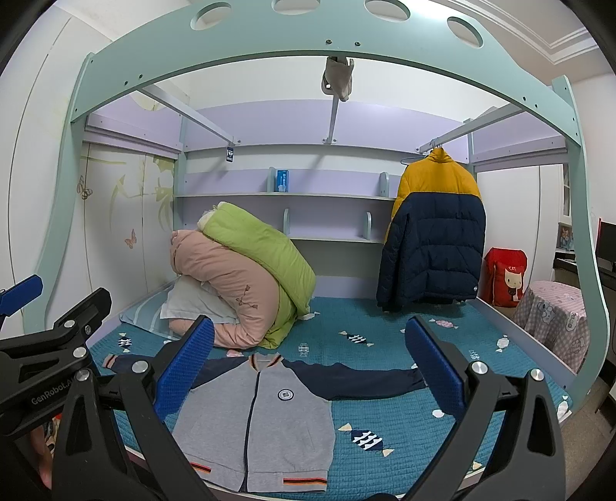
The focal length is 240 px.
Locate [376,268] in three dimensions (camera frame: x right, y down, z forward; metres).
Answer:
(0.417, 0.093, 1.377)

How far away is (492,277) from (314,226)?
126.3cm

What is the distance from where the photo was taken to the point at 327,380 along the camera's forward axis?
71.6cm

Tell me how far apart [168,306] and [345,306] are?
92.0 cm

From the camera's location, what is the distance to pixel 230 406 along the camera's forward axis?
0.566 metres

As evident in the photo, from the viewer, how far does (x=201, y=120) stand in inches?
32.08

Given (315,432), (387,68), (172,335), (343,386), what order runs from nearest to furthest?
(315,432) → (343,386) → (172,335) → (387,68)

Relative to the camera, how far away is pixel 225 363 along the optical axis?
0.774 meters

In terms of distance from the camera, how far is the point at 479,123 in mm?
611

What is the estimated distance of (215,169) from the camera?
134.9cm

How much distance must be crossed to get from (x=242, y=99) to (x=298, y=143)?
1.651ft

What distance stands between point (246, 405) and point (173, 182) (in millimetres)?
1318

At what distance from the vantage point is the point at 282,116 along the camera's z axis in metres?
1.238

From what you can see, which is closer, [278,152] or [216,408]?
[216,408]

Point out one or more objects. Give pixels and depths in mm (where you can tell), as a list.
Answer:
- red bag (504,281): 1130 mm
- covered stool (550,320)
- teal bedspread (385,454)
- grey zip jacket (261,420): 528 mm

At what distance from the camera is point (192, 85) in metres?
1.238

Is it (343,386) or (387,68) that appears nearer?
(343,386)

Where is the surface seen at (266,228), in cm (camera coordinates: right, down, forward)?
(-19.0, -11.3, 109.2)
